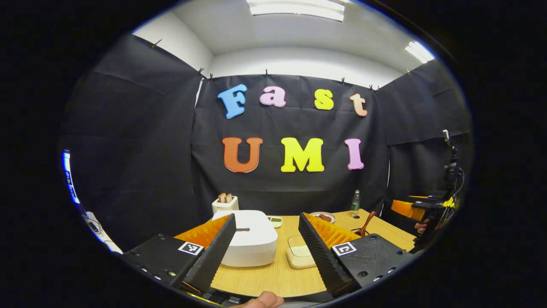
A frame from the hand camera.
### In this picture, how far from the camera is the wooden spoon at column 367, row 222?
That's 38 centimetres.

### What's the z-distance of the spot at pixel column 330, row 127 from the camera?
Estimated at 99 centimetres.

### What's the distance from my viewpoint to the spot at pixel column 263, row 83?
Estimated at 100 centimetres.

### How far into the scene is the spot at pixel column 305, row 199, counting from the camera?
Somewhere near 95 centimetres.

